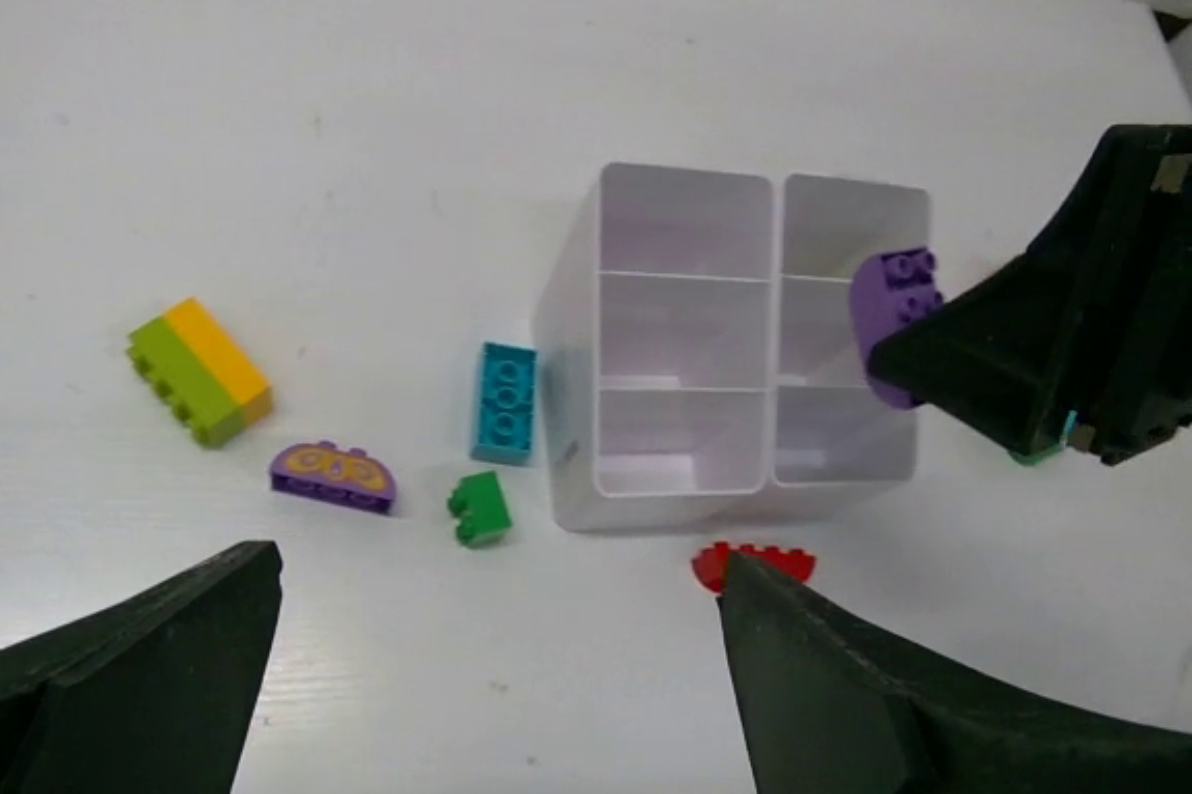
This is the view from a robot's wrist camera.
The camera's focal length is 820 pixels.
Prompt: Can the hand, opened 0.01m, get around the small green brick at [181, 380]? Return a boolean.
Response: false

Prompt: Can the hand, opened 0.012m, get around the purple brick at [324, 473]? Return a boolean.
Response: false

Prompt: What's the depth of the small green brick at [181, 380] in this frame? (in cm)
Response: 40.0cm

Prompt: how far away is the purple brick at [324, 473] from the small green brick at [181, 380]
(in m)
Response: 0.084m

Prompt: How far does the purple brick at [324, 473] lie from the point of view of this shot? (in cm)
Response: 40.2cm

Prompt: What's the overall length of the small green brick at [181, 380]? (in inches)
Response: 2.7in

